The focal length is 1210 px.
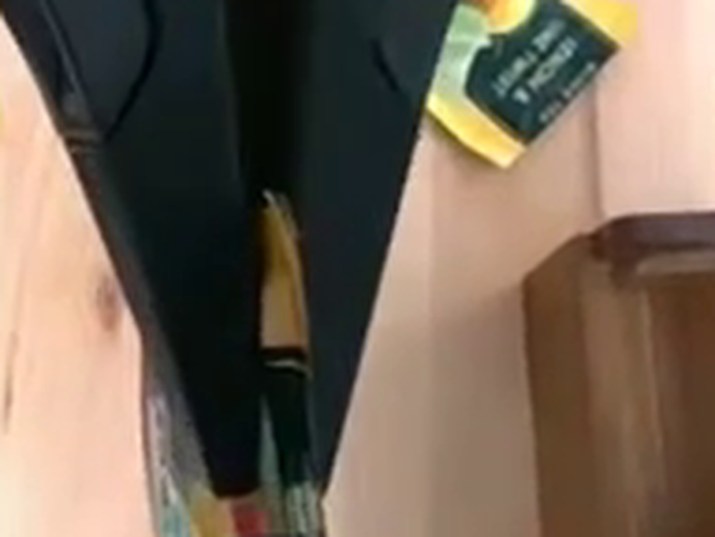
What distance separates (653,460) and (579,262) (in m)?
0.069

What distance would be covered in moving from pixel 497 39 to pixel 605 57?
0.033 m

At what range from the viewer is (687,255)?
318 mm

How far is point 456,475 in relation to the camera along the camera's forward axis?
34.6 centimetres

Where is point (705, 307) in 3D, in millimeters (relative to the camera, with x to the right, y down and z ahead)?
(98, 12, 362)

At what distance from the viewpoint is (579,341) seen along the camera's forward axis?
1.047 feet

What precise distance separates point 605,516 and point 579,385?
35 millimetres

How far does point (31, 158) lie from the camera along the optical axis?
0.350m

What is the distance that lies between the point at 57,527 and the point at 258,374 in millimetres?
238

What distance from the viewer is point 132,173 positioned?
0.099 m

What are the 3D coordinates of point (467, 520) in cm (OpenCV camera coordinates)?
(3.0, 7.2, 34.4)

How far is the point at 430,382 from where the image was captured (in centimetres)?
35.2

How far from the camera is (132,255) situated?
102mm

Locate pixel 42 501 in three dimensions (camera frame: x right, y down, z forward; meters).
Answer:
(-0.088, 0.065, 0.327)

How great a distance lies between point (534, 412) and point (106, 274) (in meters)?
0.129

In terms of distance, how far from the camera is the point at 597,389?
312mm

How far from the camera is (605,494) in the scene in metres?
0.306
